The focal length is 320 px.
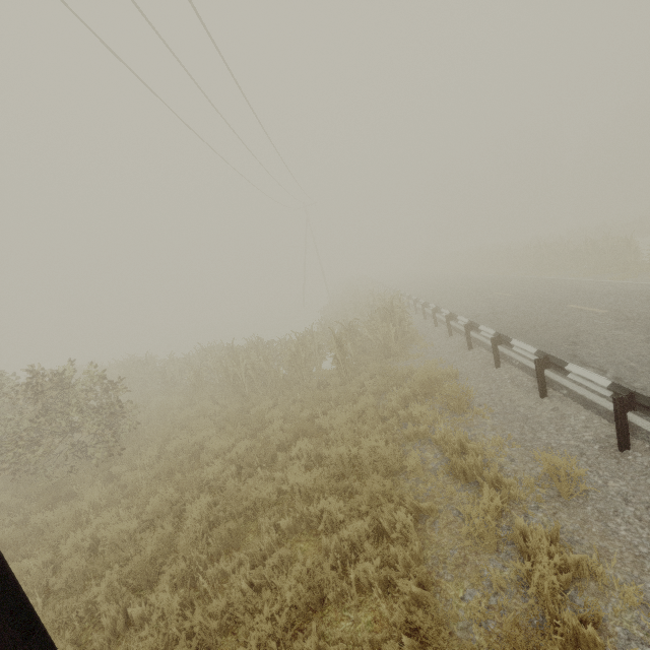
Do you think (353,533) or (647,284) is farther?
(647,284)

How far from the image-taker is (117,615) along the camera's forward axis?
13.9ft

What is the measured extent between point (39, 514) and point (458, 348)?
38.6ft

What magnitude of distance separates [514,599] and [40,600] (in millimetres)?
6344

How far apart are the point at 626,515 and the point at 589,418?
7.31ft

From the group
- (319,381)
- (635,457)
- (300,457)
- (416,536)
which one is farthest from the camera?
(319,381)

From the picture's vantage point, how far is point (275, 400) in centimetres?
1050

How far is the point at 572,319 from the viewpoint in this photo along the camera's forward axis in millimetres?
10344

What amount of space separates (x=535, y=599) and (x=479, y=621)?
0.61m

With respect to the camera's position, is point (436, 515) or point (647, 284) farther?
point (647, 284)

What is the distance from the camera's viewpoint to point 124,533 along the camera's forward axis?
5.54 meters

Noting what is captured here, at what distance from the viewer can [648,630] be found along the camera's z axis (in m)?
2.84

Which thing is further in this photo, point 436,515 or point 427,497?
point 427,497

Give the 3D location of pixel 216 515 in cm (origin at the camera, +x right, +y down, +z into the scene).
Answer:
(-193, 339, 579)

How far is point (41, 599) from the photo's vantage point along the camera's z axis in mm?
4711

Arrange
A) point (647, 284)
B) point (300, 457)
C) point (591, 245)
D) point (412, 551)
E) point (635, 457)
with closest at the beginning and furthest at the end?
point (412, 551) < point (635, 457) < point (300, 457) < point (647, 284) < point (591, 245)

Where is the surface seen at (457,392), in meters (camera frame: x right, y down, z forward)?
(2.83, 1.44, 6.95)

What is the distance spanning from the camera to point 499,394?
294 inches

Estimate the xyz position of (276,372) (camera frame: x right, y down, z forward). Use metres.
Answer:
(-1.70, 1.67, 11.47)
